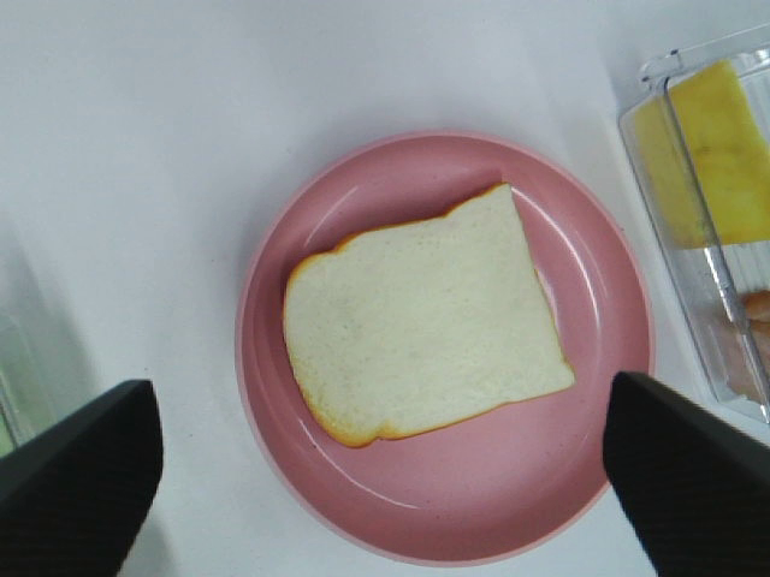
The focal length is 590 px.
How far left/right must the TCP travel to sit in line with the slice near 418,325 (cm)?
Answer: Right by 2.0 centimeters.
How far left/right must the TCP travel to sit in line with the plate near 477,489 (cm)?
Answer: Right by 5.1 centimeters.
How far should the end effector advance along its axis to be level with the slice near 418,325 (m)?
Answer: ~0.157 meters.
